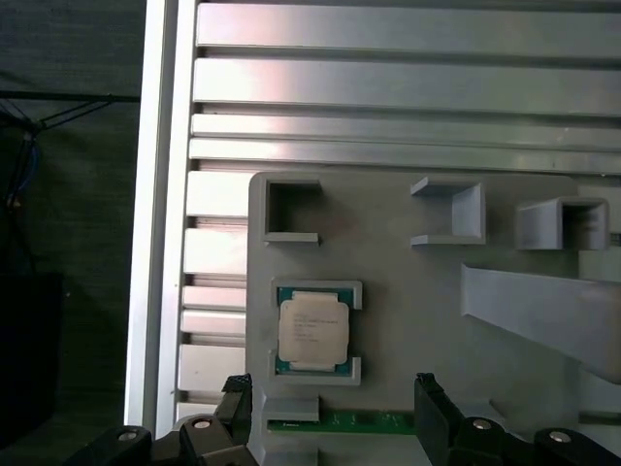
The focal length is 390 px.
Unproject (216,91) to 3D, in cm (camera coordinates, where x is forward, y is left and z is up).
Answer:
(26.6, 6.4, 10.1)

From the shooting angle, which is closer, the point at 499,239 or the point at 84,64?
the point at 499,239

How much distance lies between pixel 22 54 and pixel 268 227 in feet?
4.556

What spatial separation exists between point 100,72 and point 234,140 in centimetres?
114.5

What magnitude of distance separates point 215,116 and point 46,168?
1.142 metres

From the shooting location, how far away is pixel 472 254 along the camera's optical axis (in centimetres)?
25.0

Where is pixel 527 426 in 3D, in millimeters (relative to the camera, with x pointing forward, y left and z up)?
(246, -142, -123)

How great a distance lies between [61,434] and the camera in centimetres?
110.0

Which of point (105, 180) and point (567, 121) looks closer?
point (567, 121)

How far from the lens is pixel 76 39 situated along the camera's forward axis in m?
1.162

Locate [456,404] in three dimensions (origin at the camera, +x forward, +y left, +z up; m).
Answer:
(0.244, -0.095, -0.107)

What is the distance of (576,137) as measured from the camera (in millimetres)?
257

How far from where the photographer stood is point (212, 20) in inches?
10.56

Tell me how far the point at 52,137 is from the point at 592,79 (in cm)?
132.4

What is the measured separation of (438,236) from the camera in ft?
0.700

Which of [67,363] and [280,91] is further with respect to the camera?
[67,363]

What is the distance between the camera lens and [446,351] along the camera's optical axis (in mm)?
249

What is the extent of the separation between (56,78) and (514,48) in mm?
1325

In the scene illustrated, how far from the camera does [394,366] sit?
0.249 m

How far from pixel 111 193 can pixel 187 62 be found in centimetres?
99.8

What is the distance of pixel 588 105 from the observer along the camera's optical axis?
25.7 cm
